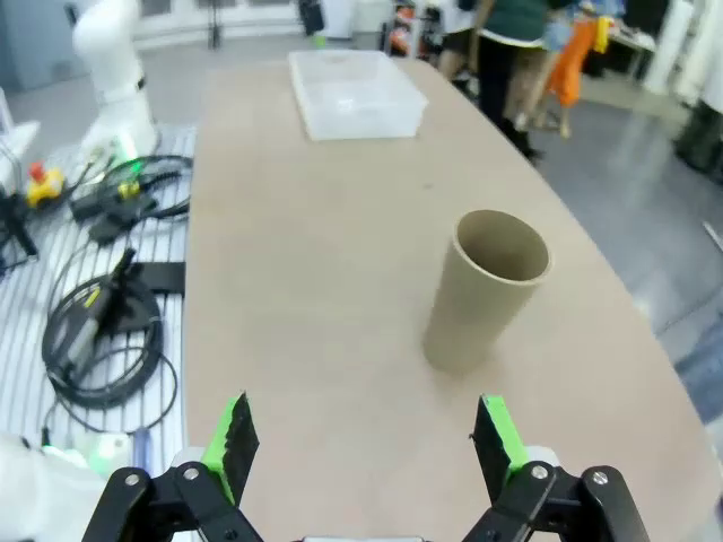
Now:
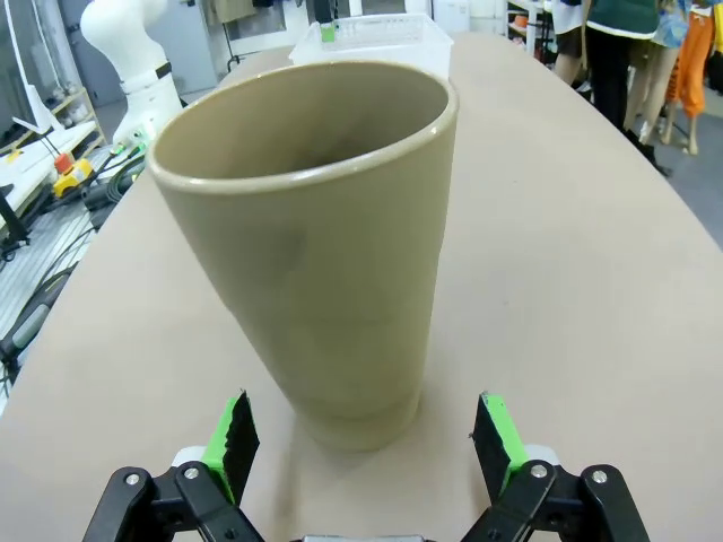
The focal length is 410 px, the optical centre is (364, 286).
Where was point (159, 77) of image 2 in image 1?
[138, 90]
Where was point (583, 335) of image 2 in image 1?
[537, 304]
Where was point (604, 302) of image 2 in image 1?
[543, 286]
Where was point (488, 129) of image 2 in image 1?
[452, 170]
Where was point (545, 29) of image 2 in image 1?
[429, 22]
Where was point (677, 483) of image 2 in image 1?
[593, 367]
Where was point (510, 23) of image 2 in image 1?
[396, 13]
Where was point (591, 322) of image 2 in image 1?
[539, 297]
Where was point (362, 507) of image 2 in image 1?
[474, 393]
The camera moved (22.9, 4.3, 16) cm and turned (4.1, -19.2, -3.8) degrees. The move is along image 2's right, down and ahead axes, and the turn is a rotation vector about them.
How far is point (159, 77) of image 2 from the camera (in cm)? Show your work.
Match in image 1: (138, 90)
Lens distortion: too large to triangulate
Estimated depth ≈ 68.7 cm
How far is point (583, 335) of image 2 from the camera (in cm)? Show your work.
Match in image 1: (537, 304)
Lens distortion: too large to triangulate
Estimated depth ≈ 22.4 cm
